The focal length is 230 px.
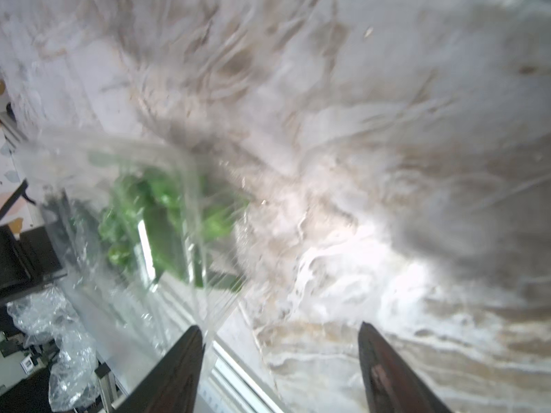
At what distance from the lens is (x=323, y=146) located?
4.77 inches

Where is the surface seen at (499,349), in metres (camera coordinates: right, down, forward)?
(0.103, 0.062, 0.105)

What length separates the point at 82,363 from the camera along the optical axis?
56.9 centimetres

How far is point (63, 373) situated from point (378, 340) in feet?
2.59

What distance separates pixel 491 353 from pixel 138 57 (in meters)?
0.28

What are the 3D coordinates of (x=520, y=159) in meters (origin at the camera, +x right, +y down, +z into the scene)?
(0.089, -0.016, 0.083)

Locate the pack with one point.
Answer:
(155, 215)

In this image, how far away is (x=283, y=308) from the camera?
17.7 cm

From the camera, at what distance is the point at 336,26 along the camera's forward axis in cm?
10.1

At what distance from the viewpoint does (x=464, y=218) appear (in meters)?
0.10

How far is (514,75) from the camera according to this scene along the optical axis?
0.253ft

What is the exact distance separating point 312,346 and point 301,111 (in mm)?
152

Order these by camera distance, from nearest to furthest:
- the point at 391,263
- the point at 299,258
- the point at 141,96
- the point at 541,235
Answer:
the point at 541,235
the point at 391,263
the point at 299,258
the point at 141,96

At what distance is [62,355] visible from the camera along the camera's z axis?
1.875ft

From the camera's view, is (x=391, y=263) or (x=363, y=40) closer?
(x=363, y=40)

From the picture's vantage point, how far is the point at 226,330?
23.3 centimetres

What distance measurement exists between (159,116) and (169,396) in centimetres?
17.8

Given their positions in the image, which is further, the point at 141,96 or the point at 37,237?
the point at 37,237
